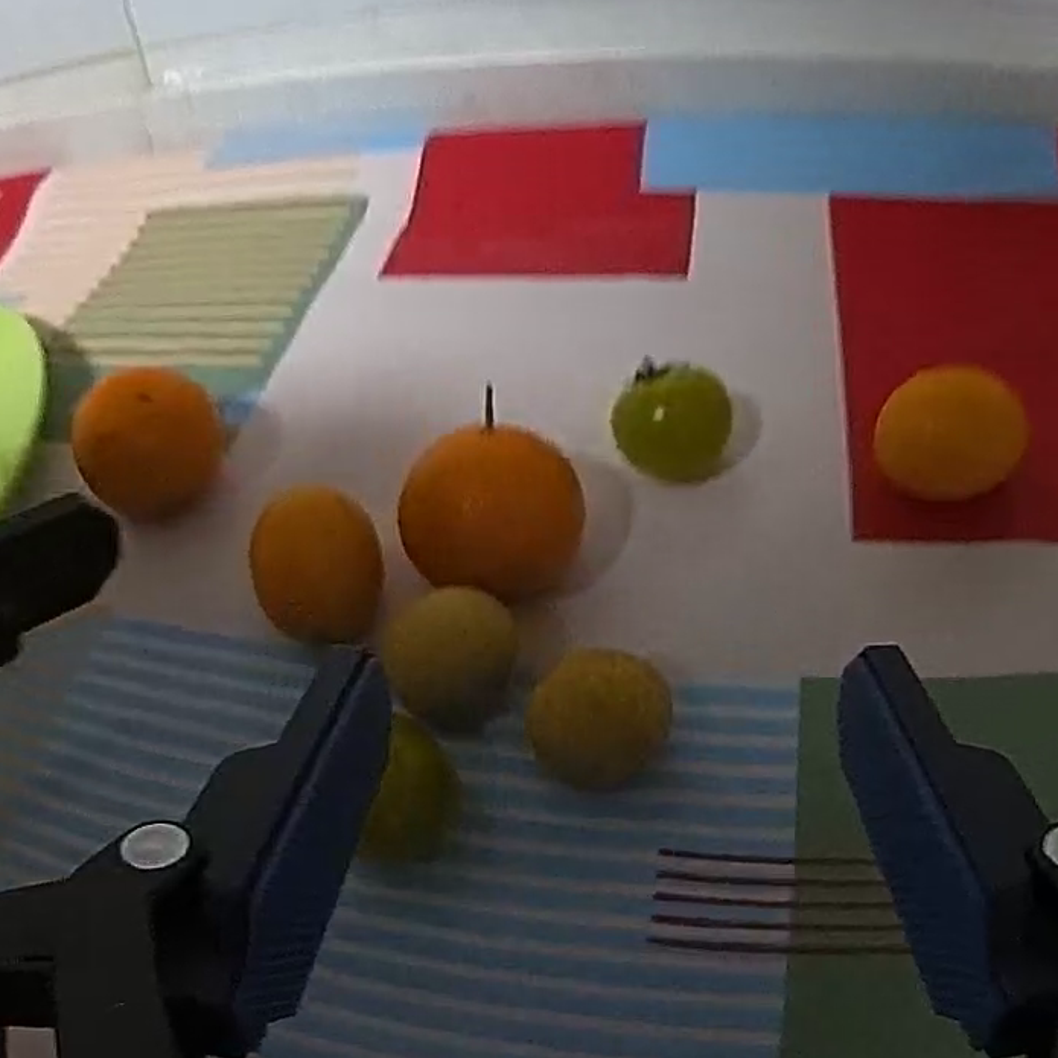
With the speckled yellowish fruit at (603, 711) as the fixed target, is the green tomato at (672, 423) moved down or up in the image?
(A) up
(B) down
(B) down
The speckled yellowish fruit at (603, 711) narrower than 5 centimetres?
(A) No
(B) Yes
(B) Yes
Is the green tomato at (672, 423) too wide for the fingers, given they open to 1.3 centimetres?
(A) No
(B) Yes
(B) Yes
